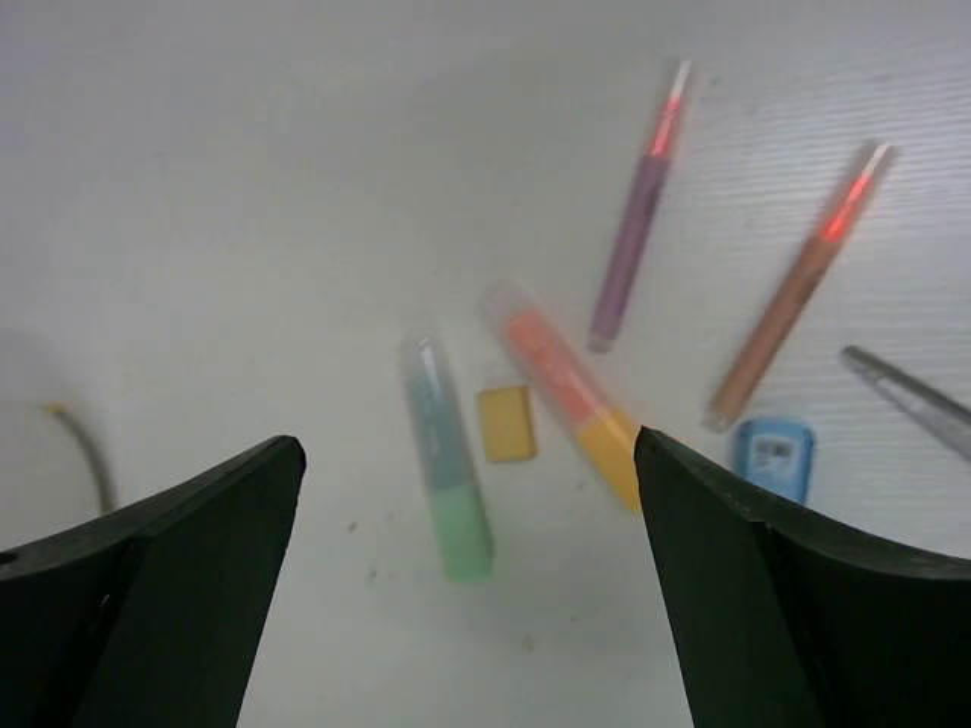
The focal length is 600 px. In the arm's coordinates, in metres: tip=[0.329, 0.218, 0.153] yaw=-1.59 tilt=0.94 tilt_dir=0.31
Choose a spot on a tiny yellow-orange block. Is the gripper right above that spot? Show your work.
Tiny yellow-orange block: pixel (504, 410)
Where the gripper would land: (585, 411)
Gap right in the picture ≈ -0.038 m
Gap up in the picture ≈ 0.000 m
Picture right, in the arm's axes = (cos(yaw), sin(yaw)) = (cos(-1.59), sin(-1.59)) = (-0.019, -1.000)
Picture up, in the arm's axes = (-sin(yaw), cos(yaw)) = (1.000, -0.019)
Move = gap right * picture right + gap up * picture up = -0.038 * (-0.019, -1.000) + 0.000 * (1.000, -0.019) = (0.001, 0.038) m
New position = tip + move = (0.329, 0.218) + (0.001, 0.038) = (0.330, 0.256) m
Distance to move = sqrt(0.001^2 + 0.038^2) = 0.038 m
Lined up (within 0.02 m)? 0.038 >= 0.02, so no
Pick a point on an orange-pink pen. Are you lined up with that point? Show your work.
Orange-pink pen: pixel (827, 238)
Where the gripper would land: (585, 411)
Gap right in the picture ≈ 0.091 m
Gap up in the picture ≈ 0.066 m
Picture right, in the arm's axes = (cos(yaw), sin(yaw)) = (cos(-1.59), sin(-1.59)) = (-0.019, -1.000)
Picture up, in the arm's axes = (-sin(yaw), cos(yaw)) = (1.000, -0.019)
Move = gap right * picture right + gap up * picture up = 0.091 * (-0.019, -1.000) + 0.066 * (1.000, -0.019) = (0.064, -0.092) m
New position = tip + move = (0.329, 0.218) + (0.064, -0.092) = (0.393, 0.126) m
Distance to move = sqrt(0.064^2 + (-0.092)^2) = 0.112 m
Lined up (within 0.02 m)? 0.112 >= 0.02, so no
